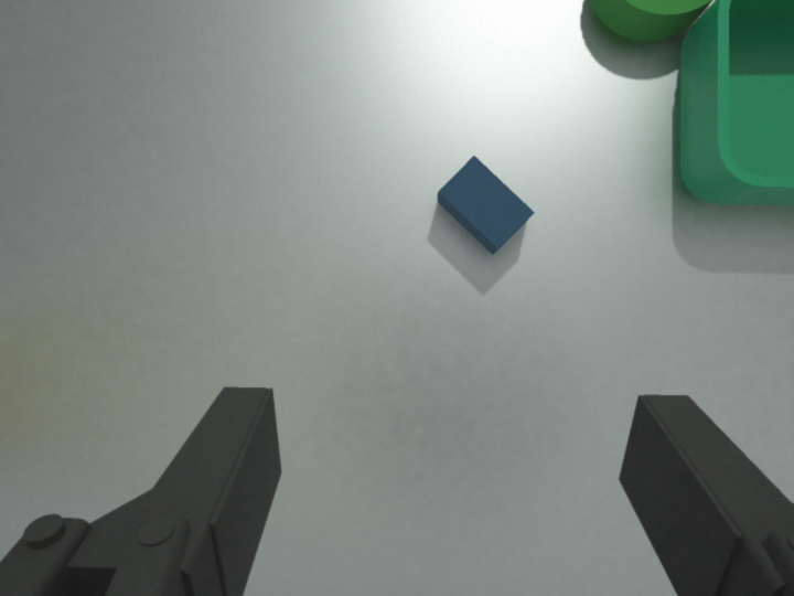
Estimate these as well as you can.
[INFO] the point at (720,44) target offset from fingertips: Right by 0.128m, up by 0.080m and forward by 0.171m
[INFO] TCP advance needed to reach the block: 0.158m
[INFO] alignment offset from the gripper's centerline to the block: Right by 0.027m and up by 0.010m
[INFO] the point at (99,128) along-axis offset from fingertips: 0.209m
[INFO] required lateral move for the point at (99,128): Left
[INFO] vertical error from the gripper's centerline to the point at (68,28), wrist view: Up by 0.091m
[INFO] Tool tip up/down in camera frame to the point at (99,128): Up
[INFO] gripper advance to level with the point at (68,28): 0.235m
